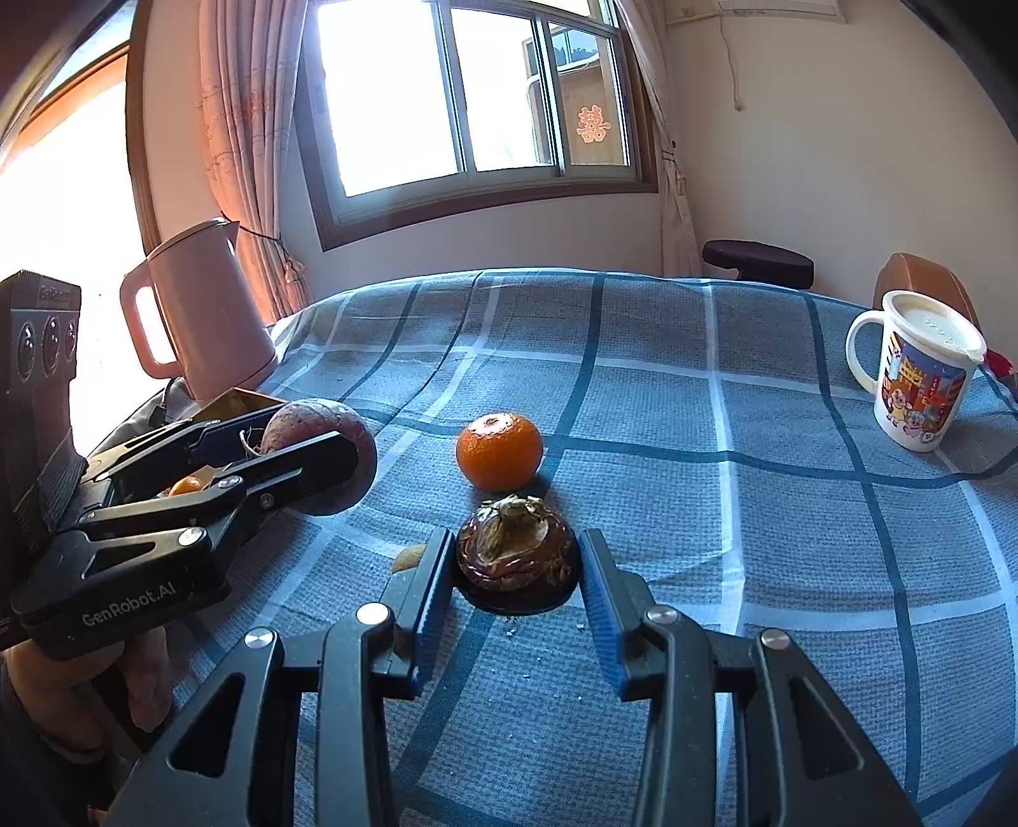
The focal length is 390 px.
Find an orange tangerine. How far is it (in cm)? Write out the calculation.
Location: (499, 452)
Edges: (455, 453), (543, 453)
Apparent size = 543 - 455 = 88 px
Real size ≈ 4.8 cm
Distance = focal length · real size / apparent size = 390 · 4.8 / 88 = 21.3 cm
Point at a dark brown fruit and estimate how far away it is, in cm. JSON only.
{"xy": [516, 551], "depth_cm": 10.6}
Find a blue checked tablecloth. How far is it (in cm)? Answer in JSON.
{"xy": [699, 497], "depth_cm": 19.1}
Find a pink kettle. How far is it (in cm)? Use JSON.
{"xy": [203, 306], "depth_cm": 34.5}
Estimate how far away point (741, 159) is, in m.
1.520
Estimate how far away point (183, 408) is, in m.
0.409
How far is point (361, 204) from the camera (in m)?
1.054
